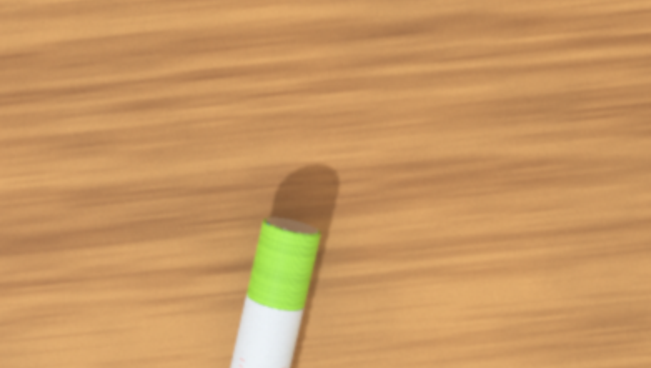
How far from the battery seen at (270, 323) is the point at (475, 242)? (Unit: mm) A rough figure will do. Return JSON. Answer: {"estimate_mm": 72}
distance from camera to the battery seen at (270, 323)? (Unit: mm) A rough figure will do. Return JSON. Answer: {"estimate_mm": 264}
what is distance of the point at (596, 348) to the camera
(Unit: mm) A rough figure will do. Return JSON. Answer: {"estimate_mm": 296}
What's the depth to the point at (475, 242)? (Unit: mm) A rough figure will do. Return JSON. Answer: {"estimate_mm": 285}
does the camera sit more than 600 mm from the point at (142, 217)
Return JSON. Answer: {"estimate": false}
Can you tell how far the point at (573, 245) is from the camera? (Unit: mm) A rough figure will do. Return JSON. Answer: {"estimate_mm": 289}
